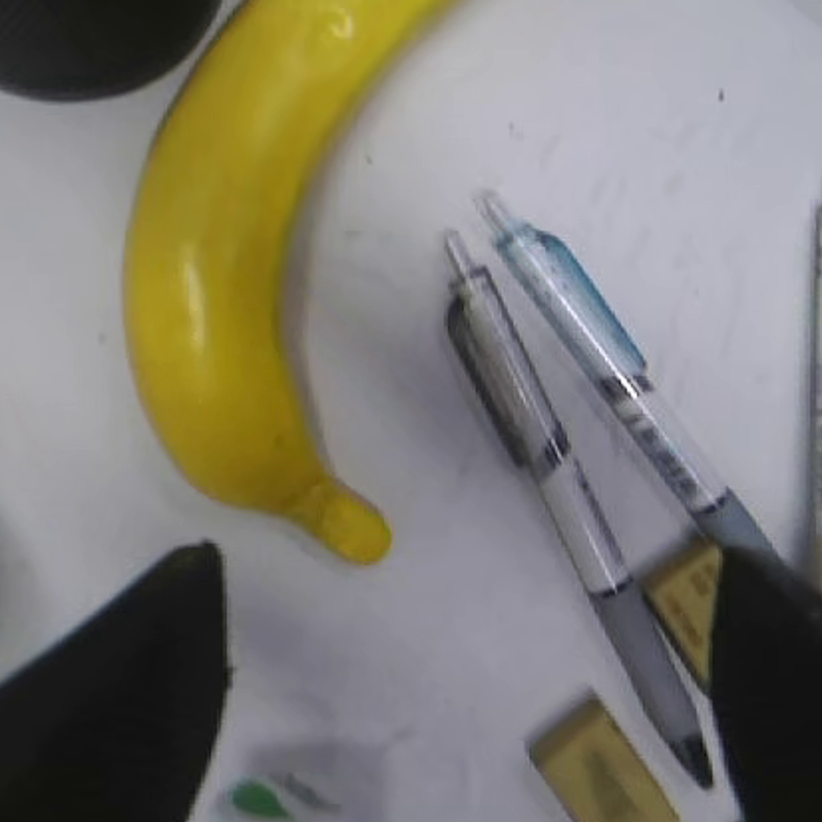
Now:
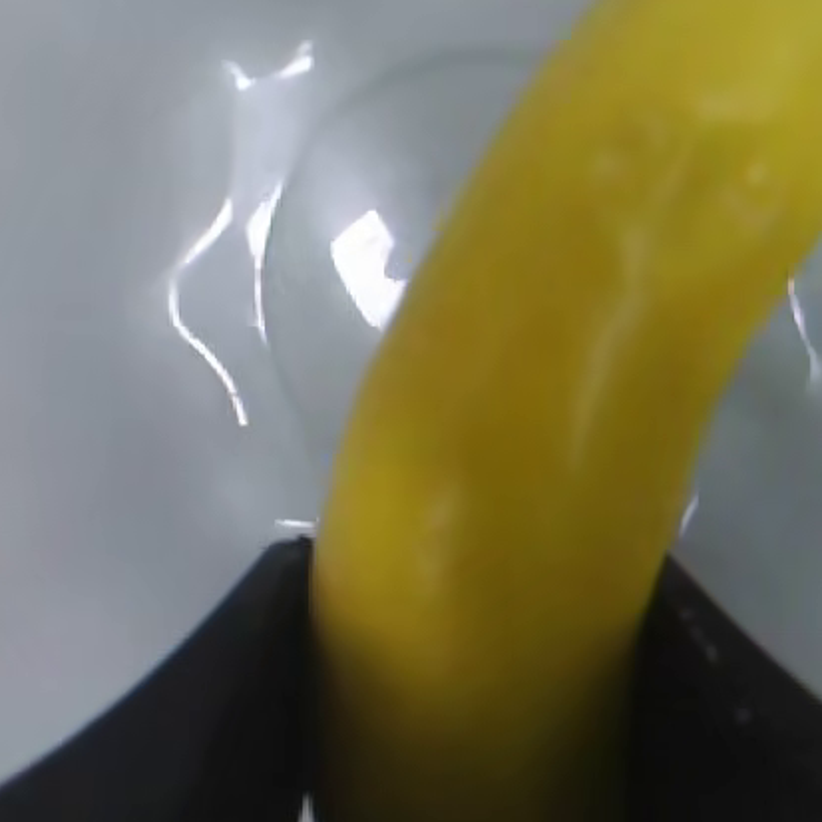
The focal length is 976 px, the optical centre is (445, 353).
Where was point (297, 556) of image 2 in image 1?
on the gripper
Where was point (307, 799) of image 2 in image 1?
on the gripper
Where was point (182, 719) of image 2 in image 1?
on the gripper
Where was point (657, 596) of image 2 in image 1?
on the gripper
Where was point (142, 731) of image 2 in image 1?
on the gripper
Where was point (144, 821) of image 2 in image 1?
on the gripper
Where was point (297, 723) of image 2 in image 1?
on the gripper
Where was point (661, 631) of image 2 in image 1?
on the gripper
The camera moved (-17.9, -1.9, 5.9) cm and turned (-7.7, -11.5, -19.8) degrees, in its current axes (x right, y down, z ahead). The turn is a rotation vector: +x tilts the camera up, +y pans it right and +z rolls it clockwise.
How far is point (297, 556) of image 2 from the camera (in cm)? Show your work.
Match in image 1: it moves with the camera, so can't triangulate
Estimated depth ≈ 11.2 cm
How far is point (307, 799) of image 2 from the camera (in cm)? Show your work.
Match in image 1: it moves with the camera, so can't triangulate
Estimated depth ≈ 10.7 cm
